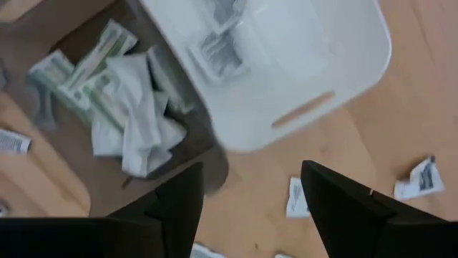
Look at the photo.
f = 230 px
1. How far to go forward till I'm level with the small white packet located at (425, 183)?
About 13.2 centimetres
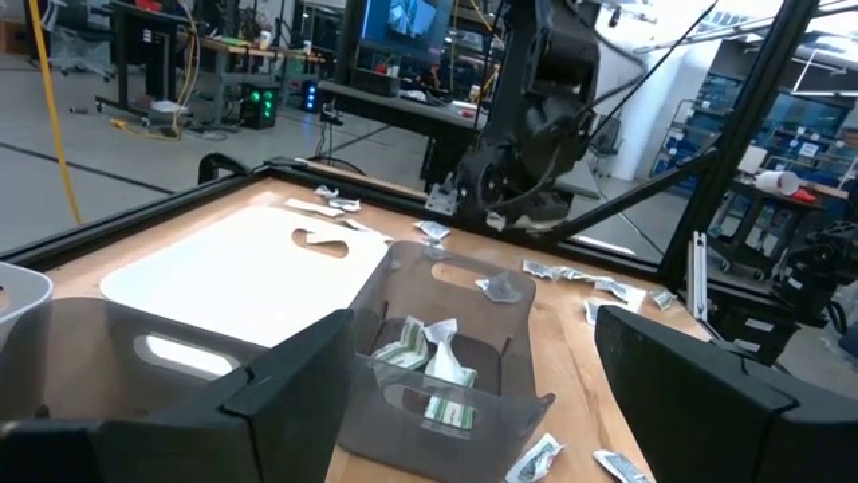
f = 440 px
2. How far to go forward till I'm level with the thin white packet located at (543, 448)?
About 14.5 centimetres
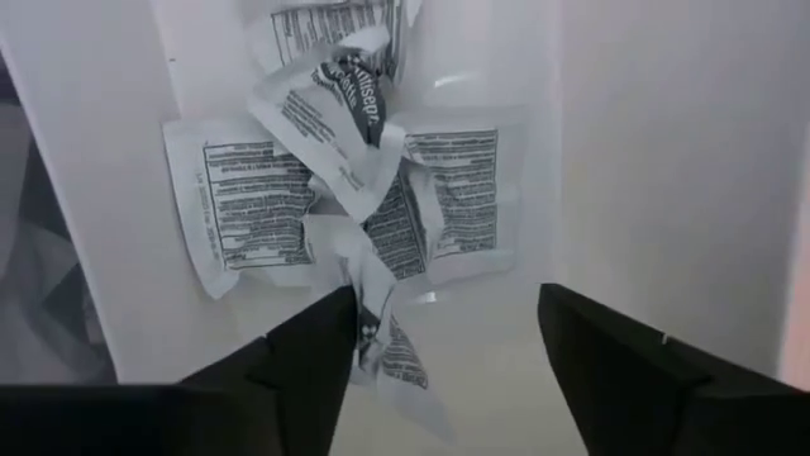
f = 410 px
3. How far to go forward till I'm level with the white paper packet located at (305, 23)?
About 3.7 centimetres
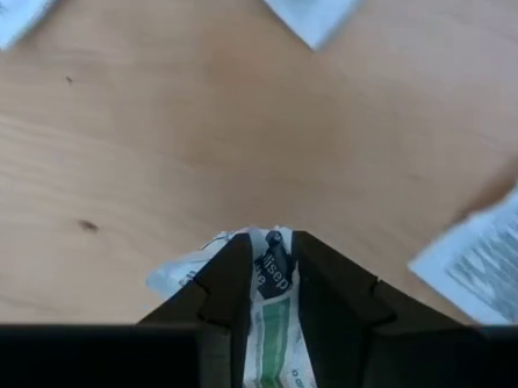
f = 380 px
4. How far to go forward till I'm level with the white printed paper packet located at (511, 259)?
About 1.7 centimetres
